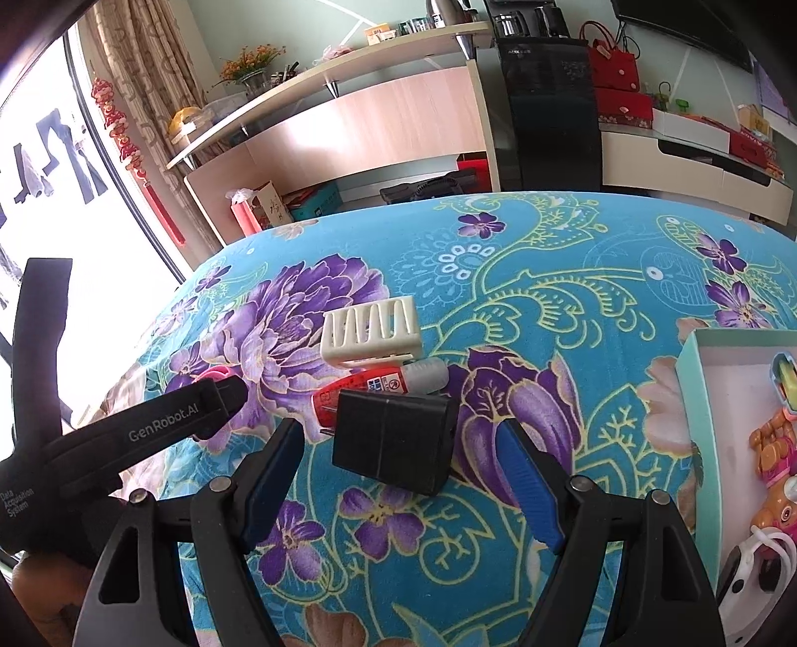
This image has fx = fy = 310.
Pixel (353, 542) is 0.000 meters above the table.
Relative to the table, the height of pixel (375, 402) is 0.039 meters.
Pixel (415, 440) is 0.031 meters above the table.
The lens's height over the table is 0.143 meters.
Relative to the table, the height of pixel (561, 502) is 0.054 meters.
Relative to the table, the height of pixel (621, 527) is 0.053 meters.
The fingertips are 0.026 meters off the table.
